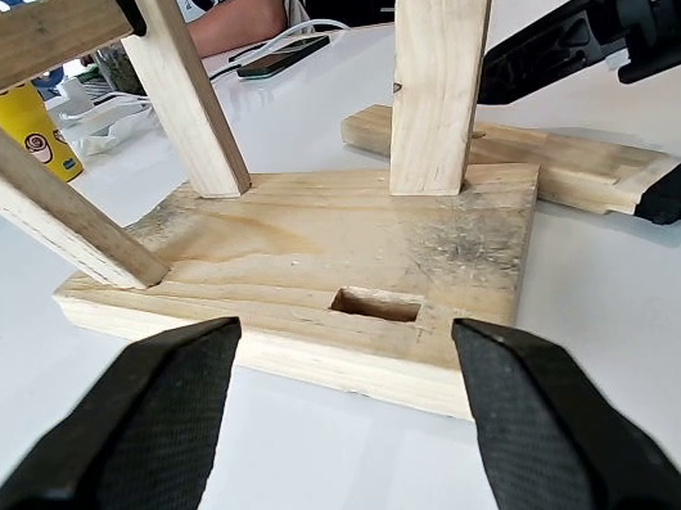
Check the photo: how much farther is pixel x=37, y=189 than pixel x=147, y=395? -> 10.3 cm.
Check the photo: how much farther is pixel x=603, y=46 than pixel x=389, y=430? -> 5.3 cm.
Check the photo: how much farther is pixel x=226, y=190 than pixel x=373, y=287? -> 10.3 cm.
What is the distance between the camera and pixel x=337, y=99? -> 44.7 cm.
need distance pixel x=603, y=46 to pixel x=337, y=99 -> 29.5 cm.
